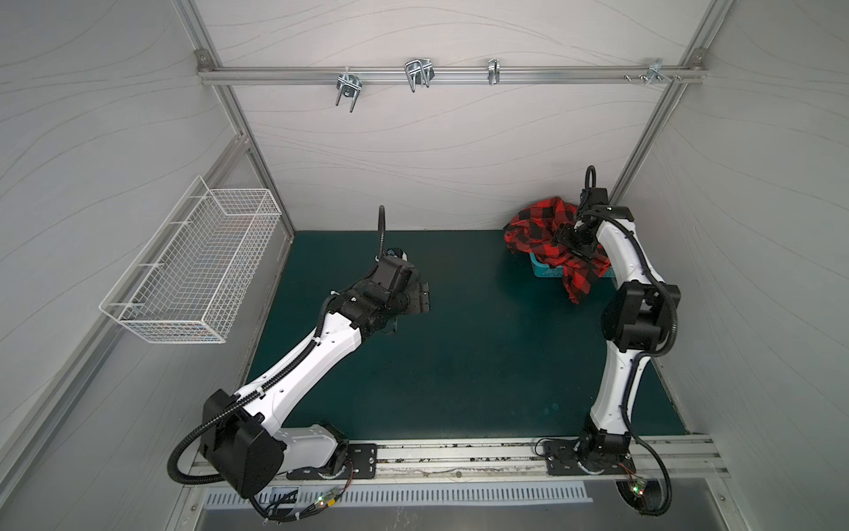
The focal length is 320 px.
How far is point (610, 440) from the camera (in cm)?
65.9
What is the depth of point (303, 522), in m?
0.671
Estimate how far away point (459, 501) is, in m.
0.711
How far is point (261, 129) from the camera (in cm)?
98.2
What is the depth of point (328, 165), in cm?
107.0
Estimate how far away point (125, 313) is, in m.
0.560
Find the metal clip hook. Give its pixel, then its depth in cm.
(494, 75), 80.3 cm
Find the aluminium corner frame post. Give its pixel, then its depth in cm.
(204, 58), 78.6 cm
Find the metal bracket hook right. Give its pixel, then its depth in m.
(656, 71), 0.787 m
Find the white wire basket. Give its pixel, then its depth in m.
(177, 284), 0.675 m
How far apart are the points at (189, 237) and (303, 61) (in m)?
0.517
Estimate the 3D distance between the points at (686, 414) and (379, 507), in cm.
82.5
